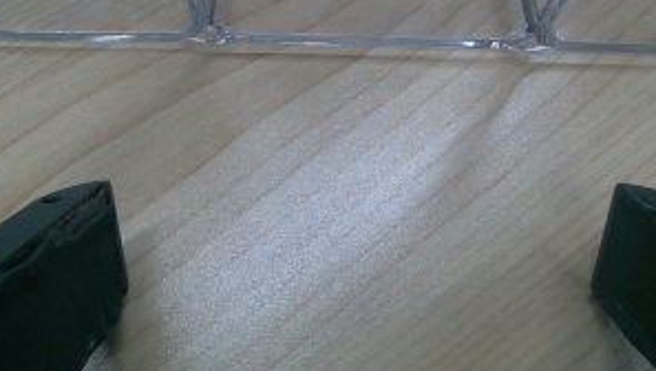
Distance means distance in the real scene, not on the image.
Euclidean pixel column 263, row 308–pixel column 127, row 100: 0.060 m.
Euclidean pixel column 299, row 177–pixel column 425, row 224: 0.029 m.
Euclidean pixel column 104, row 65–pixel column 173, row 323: 0.067 m.
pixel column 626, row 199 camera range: 0.078 m.
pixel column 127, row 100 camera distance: 0.114 m.
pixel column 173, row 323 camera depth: 0.092 m.
